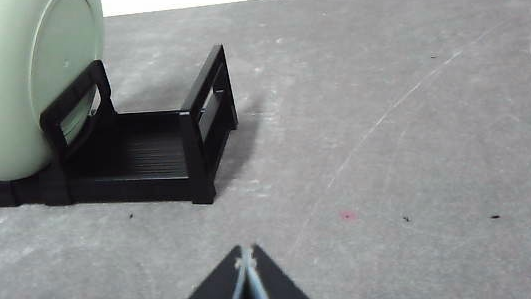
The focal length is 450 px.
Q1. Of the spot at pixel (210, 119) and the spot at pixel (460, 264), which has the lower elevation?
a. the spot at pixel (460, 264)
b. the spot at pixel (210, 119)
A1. a

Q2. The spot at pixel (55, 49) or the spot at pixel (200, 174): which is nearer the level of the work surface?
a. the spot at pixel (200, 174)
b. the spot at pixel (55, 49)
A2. a

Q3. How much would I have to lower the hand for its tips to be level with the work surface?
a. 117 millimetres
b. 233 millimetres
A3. a

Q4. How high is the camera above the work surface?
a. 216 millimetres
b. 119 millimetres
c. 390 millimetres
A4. a

